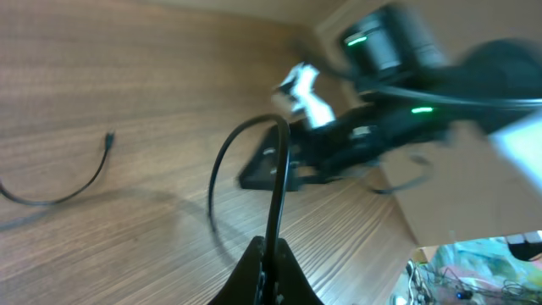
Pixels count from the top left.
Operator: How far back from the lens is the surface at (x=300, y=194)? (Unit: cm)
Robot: 59.9cm.
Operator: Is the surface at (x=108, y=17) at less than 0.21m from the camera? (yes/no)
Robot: No.
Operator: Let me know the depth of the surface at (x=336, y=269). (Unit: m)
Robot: 0.590m.
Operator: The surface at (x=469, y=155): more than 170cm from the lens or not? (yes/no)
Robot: No.
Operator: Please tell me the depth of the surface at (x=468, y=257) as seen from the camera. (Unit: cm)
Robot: 205.5cm.
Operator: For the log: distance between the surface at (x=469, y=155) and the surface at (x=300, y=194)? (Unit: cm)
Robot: 47.5cm.
